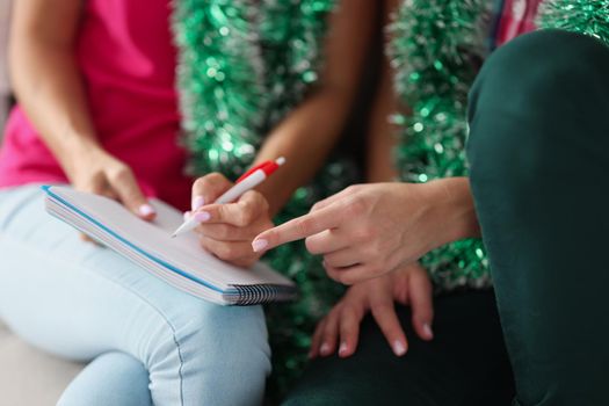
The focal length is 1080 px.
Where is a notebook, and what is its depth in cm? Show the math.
Pixel: (166, 251)
Edge pixels: (43, 188), (289, 299)
Size in pixels = √((289 - 43)² + (299 - 188)²) = 270 px
Real size ≈ 22.7 cm
Distance from the camera = focal length · real size / size in pixels = 1080 · 22.7 / 270 = 90.8 cm
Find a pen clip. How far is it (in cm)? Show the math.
Pixel: (255, 168)
Edge pixels: (236, 182), (273, 161)
Size in pixels = √((273 - 236)² + (182 - 161)²) = 43 px
Real size ≈ 3.8 cm
Distance from the camera = focal length · real size / size in pixels = 1080 · 3.8 / 43 = 95.4 cm
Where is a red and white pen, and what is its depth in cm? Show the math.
Pixel: (238, 189)
Edge pixels: (172, 236), (282, 157)
Size in pixels = √((282 - 172)² + (236 - 157)²) = 135 px
Real size ≈ 12.1 cm
Distance from the camera = focal length · real size / size in pixels = 1080 · 12.1 / 135 = 96.8 cm
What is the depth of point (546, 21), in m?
0.978
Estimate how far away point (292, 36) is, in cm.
116.0
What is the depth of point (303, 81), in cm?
118.8
